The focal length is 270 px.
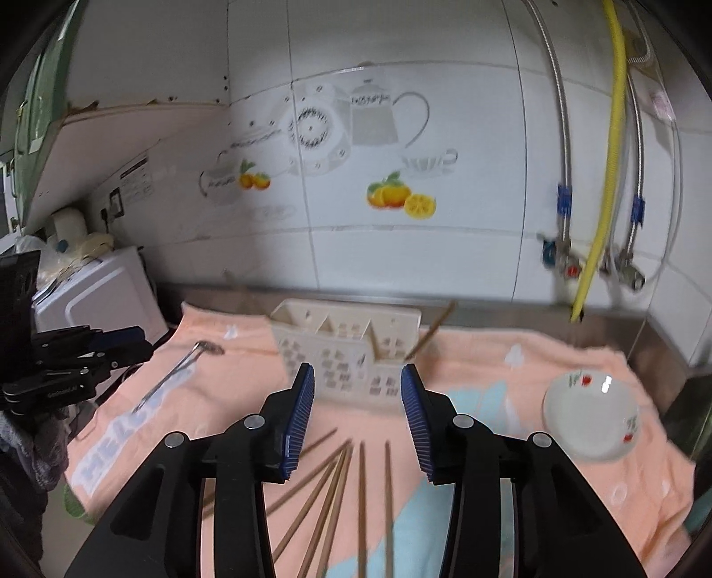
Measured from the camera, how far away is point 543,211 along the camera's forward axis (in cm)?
30.7

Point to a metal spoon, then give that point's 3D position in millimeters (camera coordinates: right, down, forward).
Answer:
(211, 347), at (-292, 92, 497)

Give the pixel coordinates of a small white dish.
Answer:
(589, 415)

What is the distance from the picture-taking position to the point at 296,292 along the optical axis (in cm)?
48.1

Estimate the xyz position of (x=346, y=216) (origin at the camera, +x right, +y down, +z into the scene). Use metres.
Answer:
(-0.013, -0.130, 0.403)

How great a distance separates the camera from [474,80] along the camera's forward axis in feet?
0.808

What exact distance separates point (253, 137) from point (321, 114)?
0.125 m

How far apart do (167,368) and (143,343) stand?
362mm

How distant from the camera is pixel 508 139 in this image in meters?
0.275

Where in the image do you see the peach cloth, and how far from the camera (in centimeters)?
(511, 382), 38.1 centimeters

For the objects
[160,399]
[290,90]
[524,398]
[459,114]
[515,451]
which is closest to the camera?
[515,451]

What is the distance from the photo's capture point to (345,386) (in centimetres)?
35.6

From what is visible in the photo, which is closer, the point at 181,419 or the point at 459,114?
the point at 459,114

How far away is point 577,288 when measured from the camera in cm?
33.8

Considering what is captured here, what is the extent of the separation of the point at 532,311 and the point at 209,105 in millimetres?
606

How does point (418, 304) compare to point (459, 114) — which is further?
point (418, 304)

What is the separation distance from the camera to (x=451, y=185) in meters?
0.335

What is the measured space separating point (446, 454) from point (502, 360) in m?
0.402

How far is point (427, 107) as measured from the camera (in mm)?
287

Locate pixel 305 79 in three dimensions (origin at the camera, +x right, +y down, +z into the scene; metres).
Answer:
(-0.073, -0.330, 0.301)
